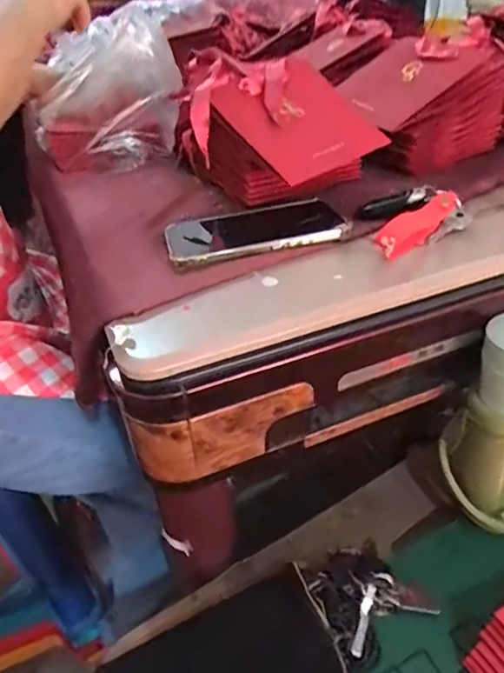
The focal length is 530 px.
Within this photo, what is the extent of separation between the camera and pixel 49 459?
60.4 cm

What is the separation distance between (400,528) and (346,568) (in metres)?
0.087

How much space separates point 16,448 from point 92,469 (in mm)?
94

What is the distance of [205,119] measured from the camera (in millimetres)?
509

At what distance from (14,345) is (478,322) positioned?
0.484m

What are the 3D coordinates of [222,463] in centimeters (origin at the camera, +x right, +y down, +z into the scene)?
(-2.4, 10.1, 41.9)

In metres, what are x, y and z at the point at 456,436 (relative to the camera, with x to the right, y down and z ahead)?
(0.205, 0.100, 0.526)

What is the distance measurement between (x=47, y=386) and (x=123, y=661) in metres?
0.287

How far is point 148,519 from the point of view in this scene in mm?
685

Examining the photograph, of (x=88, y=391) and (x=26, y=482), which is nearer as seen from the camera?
(x=88, y=391)

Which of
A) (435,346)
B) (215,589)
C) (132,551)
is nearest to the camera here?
(435,346)

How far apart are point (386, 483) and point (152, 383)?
33.1 centimetres

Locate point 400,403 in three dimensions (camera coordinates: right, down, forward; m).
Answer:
(0.135, 0.060, 0.478)

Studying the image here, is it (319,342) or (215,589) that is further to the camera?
(215,589)

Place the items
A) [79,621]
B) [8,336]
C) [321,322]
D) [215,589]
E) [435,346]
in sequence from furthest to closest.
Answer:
[79,621]
[8,336]
[215,589]
[435,346]
[321,322]

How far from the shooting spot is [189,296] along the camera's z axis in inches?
16.21

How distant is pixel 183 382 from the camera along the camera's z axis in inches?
14.54

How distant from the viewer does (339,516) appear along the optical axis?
1.831 ft

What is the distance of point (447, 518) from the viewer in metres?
0.544

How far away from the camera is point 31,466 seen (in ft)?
1.957

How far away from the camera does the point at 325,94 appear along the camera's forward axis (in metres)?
0.535

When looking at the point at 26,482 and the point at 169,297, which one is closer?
the point at 169,297

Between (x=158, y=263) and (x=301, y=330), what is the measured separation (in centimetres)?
13.8
